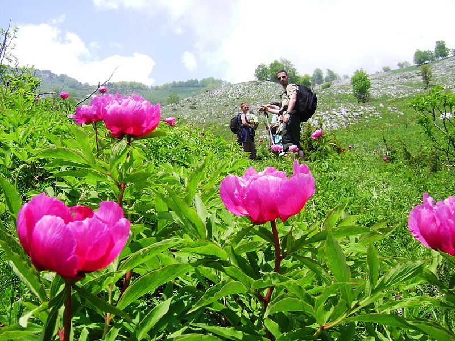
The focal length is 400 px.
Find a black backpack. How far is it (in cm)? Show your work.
Location: (305, 103)
Endpoints: (304, 85), (305, 121)
Span in the image = sqrt((305 - 304)^2 + (121 - 85)^2) = 36 px
True span ≈ 45.4 cm
Depth = focal length * true span / span in the image = 400 * 45.4 / 36 = 504.4 cm
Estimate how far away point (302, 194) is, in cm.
119.5
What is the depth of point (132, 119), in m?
1.503
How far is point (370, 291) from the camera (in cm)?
115.0
